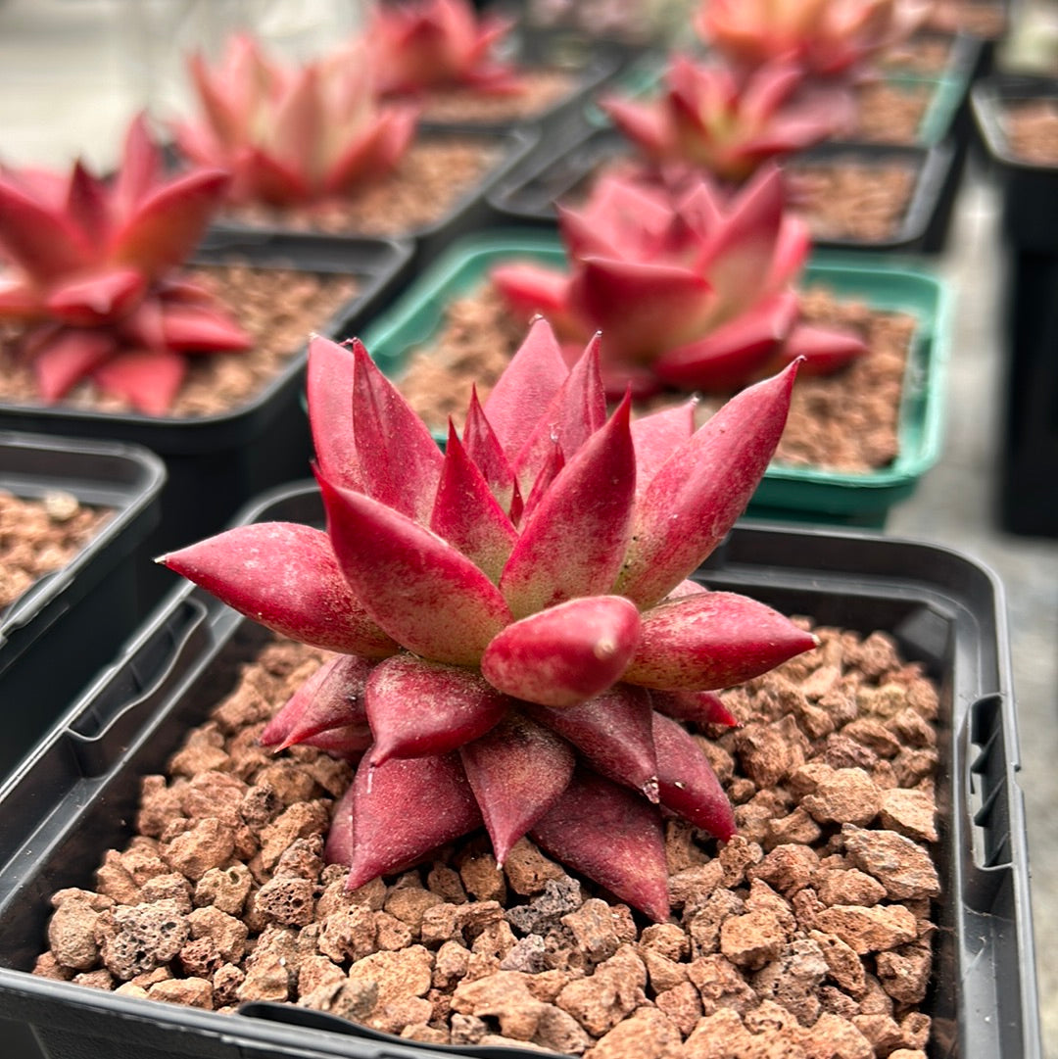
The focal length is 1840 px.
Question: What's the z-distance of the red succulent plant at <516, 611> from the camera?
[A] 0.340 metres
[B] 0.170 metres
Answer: [B] 0.170 metres

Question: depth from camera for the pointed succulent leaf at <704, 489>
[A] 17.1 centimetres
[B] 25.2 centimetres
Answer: [A] 17.1 centimetres

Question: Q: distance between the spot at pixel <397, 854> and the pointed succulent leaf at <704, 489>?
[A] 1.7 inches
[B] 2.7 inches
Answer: [A] 1.7 inches

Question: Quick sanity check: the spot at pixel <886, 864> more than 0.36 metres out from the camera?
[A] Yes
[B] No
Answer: [B] No

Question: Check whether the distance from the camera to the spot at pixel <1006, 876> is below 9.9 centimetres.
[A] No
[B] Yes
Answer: [A] No

